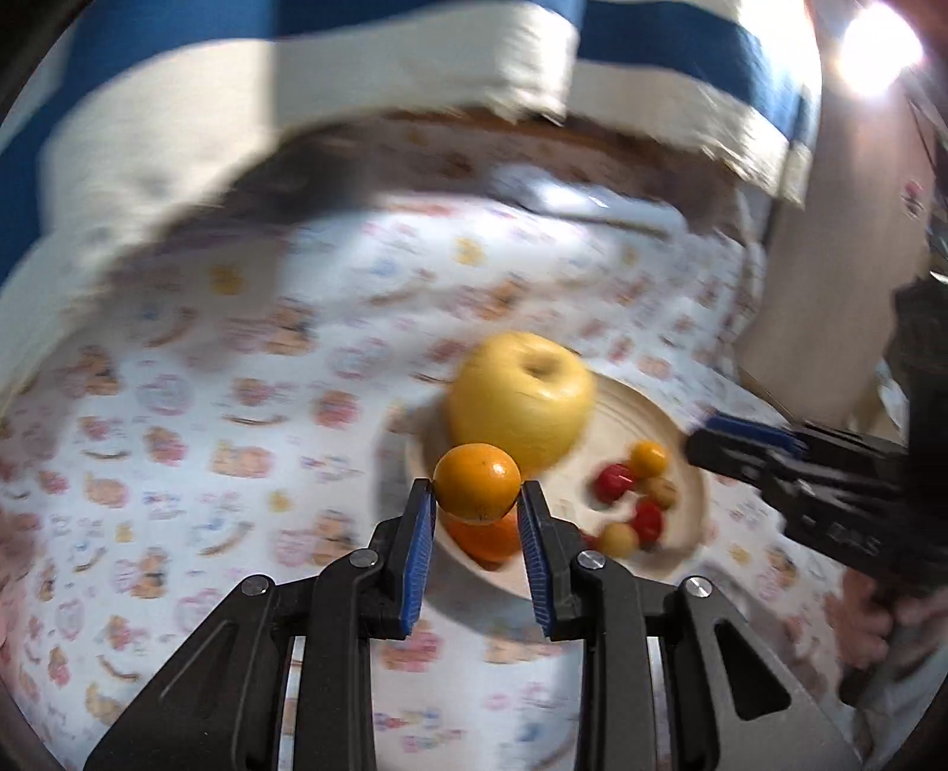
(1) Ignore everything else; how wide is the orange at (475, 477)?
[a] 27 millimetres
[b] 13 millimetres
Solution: [a] 27 millimetres
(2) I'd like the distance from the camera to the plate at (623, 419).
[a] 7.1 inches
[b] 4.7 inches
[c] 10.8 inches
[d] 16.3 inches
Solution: [c] 10.8 inches
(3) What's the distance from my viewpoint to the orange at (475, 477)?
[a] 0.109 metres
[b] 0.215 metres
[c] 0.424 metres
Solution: [a] 0.109 metres
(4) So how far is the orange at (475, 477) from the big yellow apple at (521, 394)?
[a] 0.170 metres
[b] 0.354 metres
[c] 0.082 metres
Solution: [c] 0.082 metres
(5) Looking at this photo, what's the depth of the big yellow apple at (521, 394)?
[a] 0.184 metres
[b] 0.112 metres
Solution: [a] 0.184 metres
